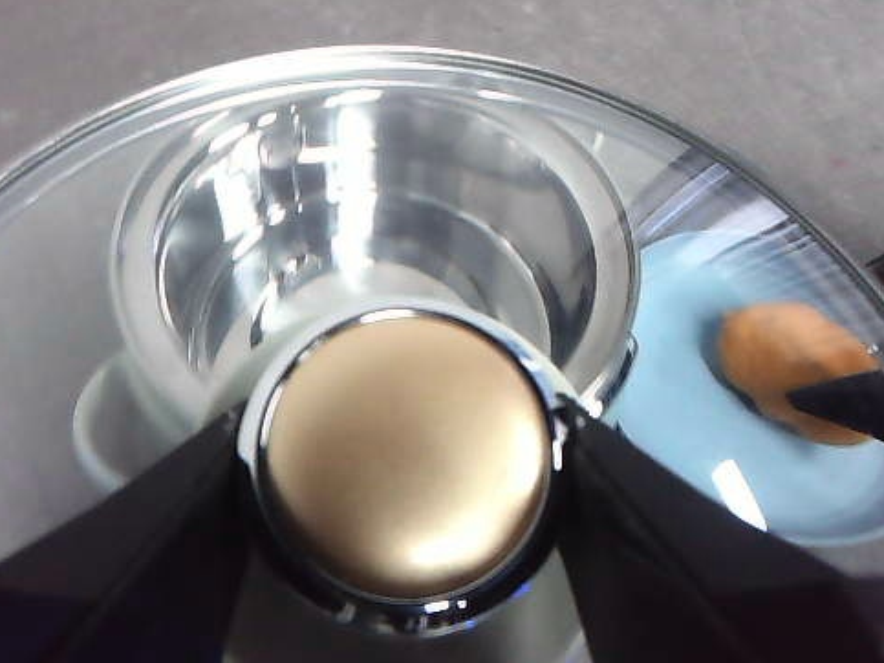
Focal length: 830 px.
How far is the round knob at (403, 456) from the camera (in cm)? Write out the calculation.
Real span ~ 3.6 cm
Endpoints: (266, 456), (549, 456)
Span in the image = 549 - 266 = 283 px
Depth = focal length * real span / span in the image = 830 * 3.6 / 283 = 10.6 cm
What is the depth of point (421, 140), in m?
0.19
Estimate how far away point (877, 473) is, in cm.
45.1
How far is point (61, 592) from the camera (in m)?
0.07
